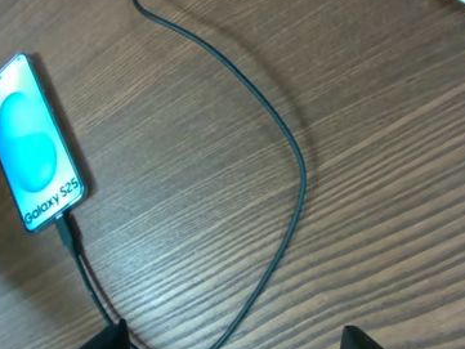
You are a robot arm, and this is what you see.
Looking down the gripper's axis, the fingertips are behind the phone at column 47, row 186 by 0.237 metres.
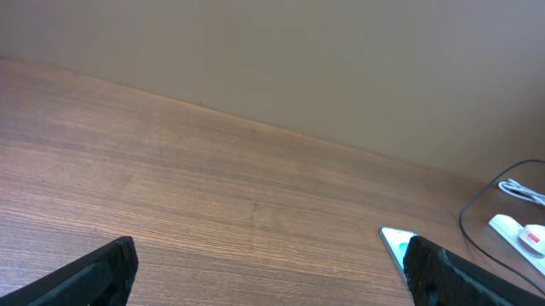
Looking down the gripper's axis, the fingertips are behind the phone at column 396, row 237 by 0.246 metres.
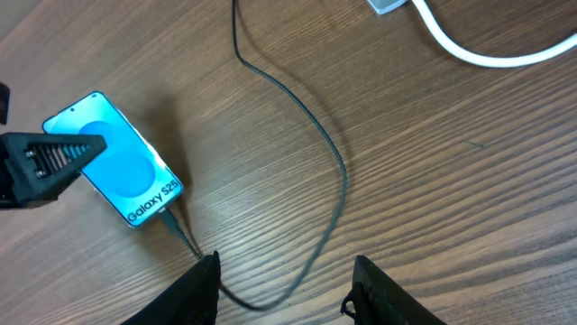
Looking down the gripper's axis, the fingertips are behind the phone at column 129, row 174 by 0.208 metres.
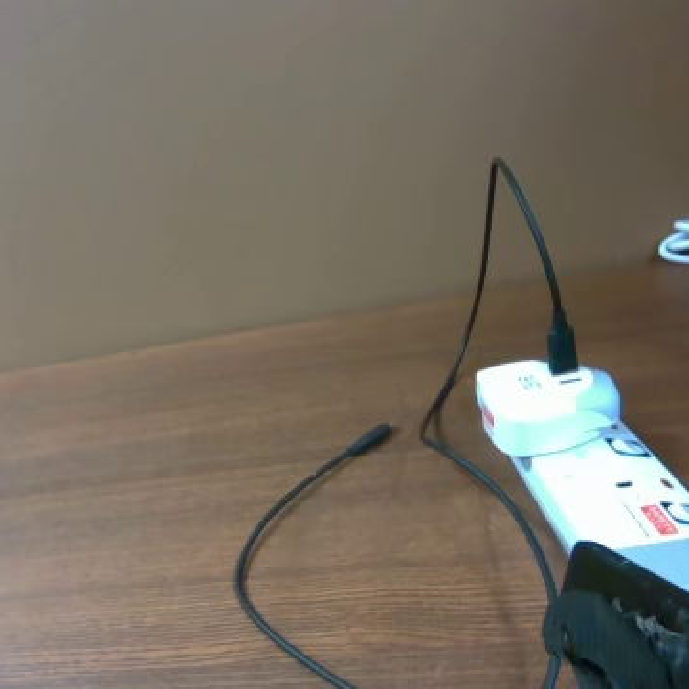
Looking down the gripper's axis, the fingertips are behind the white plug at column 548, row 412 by 0.214 metres.
